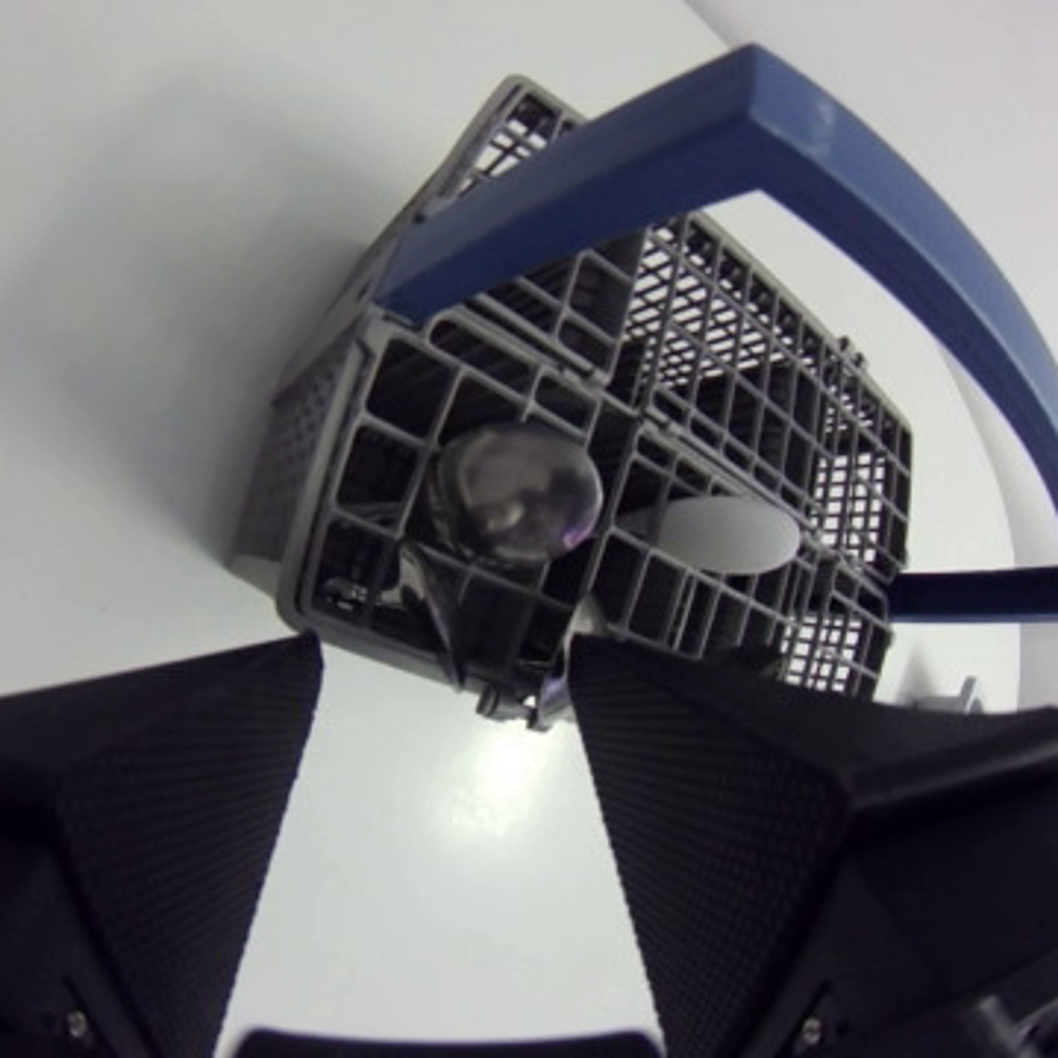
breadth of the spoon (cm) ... 3.3
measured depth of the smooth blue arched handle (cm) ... 6.2
